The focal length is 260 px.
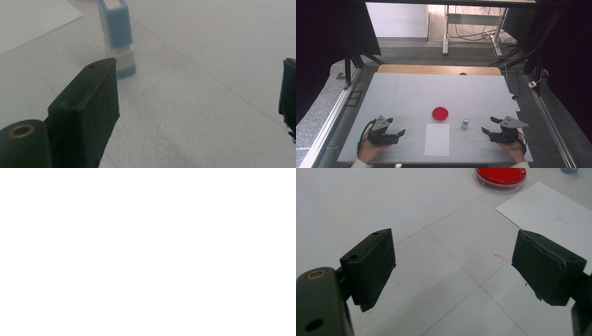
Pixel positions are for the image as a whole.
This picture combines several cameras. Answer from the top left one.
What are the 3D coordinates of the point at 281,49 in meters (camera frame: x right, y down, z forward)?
(0.112, -0.028, 0.208)

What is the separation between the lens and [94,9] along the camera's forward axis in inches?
9.87

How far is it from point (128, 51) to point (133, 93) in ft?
0.100

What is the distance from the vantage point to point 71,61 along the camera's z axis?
0.211 m

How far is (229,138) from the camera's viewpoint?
16.4 centimetres

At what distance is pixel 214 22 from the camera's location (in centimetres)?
23.3

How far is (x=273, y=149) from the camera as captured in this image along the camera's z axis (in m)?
0.158

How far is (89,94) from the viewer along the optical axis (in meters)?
0.077

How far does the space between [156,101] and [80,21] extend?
0.112 metres

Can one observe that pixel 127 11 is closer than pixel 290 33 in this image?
Yes

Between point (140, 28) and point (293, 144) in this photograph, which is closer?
point (293, 144)

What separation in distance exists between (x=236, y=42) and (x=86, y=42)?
12.6cm

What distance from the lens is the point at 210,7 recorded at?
0.805 feet

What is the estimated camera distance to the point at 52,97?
7.49 inches

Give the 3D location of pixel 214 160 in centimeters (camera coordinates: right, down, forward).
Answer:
(4.0, 4.5, 15.6)

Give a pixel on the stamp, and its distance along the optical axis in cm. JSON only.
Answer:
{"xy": [116, 32], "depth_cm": 16.3}

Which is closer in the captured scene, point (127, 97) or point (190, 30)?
point (127, 97)

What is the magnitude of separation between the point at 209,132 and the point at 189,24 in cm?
10.6
